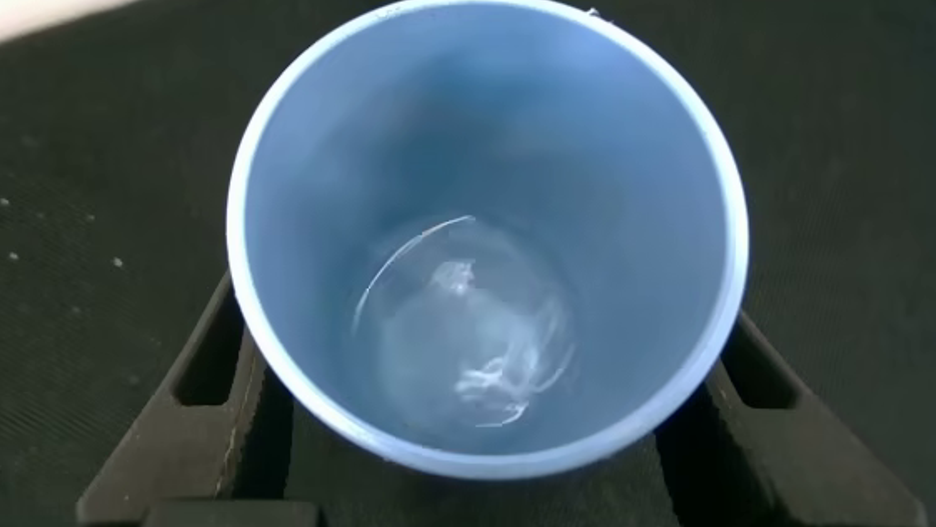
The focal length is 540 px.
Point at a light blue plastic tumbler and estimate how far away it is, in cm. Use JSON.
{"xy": [486, 220], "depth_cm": 13.1}
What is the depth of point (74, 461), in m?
0.171
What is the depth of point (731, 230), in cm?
7.4
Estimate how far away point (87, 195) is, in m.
0.198
